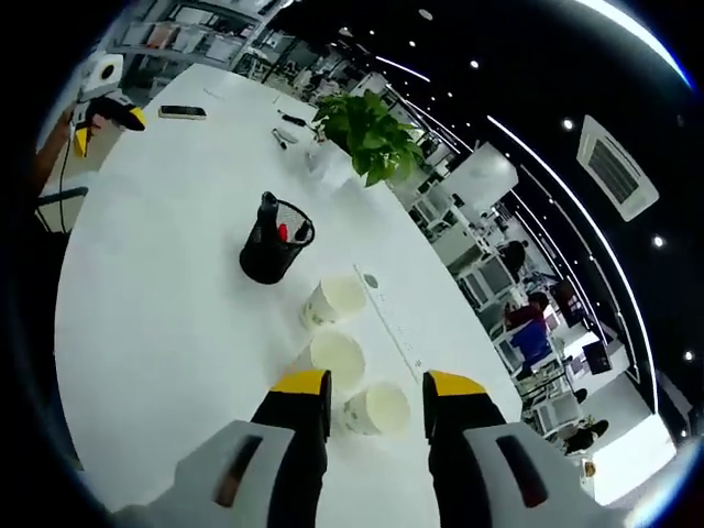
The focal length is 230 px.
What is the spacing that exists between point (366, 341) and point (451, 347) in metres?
0.335

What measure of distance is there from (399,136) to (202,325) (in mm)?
660

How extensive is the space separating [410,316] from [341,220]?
31.8cm

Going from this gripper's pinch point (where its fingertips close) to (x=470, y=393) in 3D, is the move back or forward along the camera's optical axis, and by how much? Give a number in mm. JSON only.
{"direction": "back", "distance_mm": 47}

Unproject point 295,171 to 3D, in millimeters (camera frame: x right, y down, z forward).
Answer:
(-221, -295, 627)

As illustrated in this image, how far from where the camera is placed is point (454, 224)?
3059mm

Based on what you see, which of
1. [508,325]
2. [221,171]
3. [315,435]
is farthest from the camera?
[508,325]

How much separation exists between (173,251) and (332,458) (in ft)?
1.167

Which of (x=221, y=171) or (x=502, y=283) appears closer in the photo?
(x=221, y=171)

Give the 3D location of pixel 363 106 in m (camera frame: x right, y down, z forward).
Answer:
(-0.015, -0.462, 0.537)

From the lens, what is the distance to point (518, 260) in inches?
93.22

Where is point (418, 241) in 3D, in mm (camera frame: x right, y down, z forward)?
(219, -122, 1000)

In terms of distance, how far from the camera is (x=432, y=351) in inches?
21.28

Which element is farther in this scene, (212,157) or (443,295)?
(443,295)

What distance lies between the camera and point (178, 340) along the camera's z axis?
19.0cm

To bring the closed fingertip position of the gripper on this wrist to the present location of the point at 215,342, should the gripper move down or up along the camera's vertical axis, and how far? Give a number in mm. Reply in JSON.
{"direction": "down", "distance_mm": 34}

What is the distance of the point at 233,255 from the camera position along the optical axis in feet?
1.048

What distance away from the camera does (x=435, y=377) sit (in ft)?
0.316

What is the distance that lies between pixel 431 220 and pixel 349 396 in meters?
3.102

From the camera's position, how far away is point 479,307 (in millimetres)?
2475

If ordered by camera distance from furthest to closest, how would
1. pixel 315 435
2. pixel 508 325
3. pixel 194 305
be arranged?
1. pixel 508 325
2. pixel 194 305
3. pixel 315 435

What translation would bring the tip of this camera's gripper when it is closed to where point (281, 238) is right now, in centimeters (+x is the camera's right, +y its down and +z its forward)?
(-12.3, -9.5, 15.1)

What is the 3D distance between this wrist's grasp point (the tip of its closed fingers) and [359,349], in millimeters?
154

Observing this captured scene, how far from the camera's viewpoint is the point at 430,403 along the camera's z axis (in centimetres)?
8.4

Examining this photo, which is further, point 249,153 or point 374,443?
point 249,153

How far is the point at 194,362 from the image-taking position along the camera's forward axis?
191mm

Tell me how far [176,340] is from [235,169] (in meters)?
0.409
